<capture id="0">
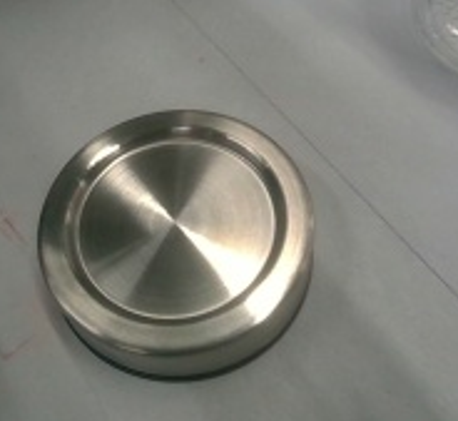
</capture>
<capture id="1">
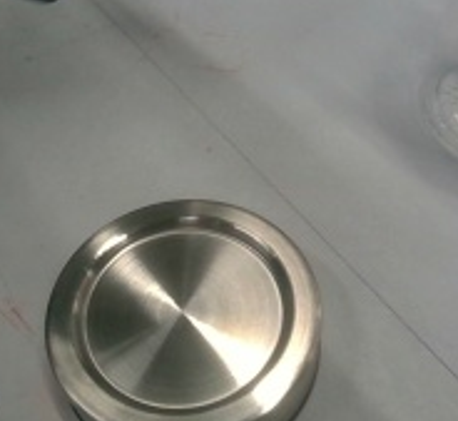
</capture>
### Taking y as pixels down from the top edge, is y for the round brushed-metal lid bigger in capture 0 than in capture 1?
no

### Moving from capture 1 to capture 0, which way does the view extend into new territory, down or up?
down

